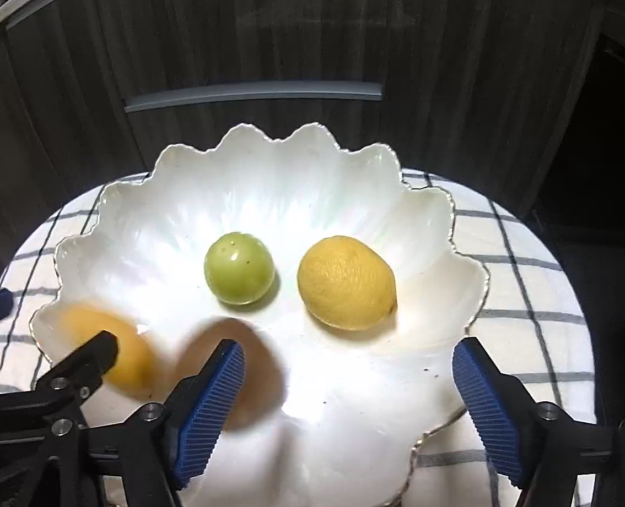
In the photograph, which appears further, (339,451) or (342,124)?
(342,124)

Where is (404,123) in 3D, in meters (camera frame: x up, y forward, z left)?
(0.270, 0.651, -0.186)

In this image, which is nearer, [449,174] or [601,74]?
[601,74]

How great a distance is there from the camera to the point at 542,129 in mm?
585

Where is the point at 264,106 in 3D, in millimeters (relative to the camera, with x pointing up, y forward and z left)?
(303, 655, 104)

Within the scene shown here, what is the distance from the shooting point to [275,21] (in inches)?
20.26

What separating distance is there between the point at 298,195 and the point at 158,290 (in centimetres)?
13.9

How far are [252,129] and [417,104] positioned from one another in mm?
467

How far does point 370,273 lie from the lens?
0.19 meters

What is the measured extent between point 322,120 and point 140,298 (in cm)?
54.8

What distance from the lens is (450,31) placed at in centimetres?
47.8

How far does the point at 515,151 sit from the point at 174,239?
716 mm

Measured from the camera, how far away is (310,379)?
0.20m

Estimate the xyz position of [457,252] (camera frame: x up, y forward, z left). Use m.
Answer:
(0.001, 0.190, -0.086)

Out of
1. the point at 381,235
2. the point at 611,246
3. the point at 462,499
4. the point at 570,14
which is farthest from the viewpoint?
the point at 611,246

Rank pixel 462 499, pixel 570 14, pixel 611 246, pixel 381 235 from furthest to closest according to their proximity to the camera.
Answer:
pixel 611 246
pixel 570 14
pixel 381 235
pixel 462 499

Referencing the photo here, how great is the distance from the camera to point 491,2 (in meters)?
0.41

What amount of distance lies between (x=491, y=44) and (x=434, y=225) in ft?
1.70

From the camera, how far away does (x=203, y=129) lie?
27.91 inches

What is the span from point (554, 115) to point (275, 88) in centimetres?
59.8

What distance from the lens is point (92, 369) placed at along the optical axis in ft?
0.37

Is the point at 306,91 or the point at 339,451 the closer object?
the point at 339,451

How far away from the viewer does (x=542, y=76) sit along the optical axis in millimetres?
493
